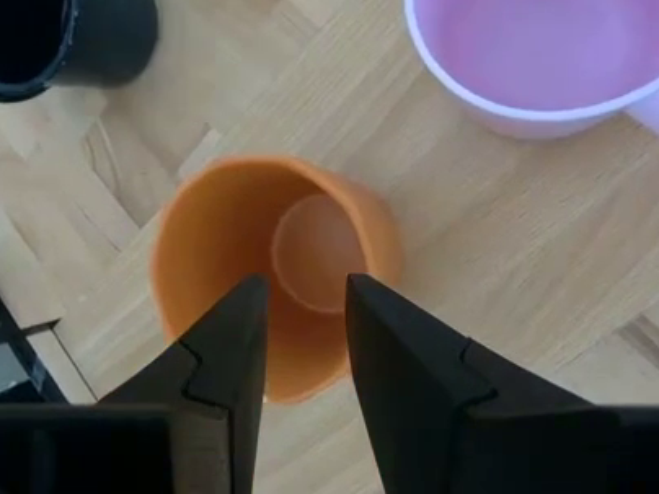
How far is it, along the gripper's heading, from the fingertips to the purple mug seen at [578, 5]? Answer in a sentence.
The fingertips would draw even with the purple mug seen at [578, 5] after a forward move of 13.6 cm.
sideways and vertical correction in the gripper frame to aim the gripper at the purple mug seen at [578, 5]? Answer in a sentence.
To line the gripper up with the purple mug seen at [578, 5] in its own frame, it should move 11.9 cm right and 5.7 cm up.
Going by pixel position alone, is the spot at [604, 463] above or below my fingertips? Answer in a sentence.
The spot at [604, 463] appears below the fingertips in the shot.
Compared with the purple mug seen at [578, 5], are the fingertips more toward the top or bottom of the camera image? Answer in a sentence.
The fingertips are closer to the bottom edge than the purple mug seen at [578, 5].
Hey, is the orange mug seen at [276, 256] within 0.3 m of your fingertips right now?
Yes.
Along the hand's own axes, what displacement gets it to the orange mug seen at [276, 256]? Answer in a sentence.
Measured from the fingertips in the gripper's frame, the orange mug seen at [276, 256] lies 0.5 cm left, 6.5 cm down and 14.9 cm forward.
